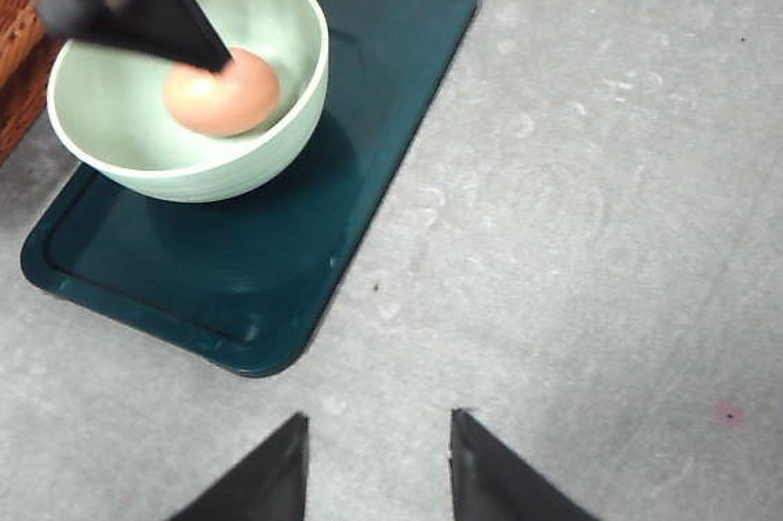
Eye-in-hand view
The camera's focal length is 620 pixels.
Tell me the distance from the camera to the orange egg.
About 31.2 cm
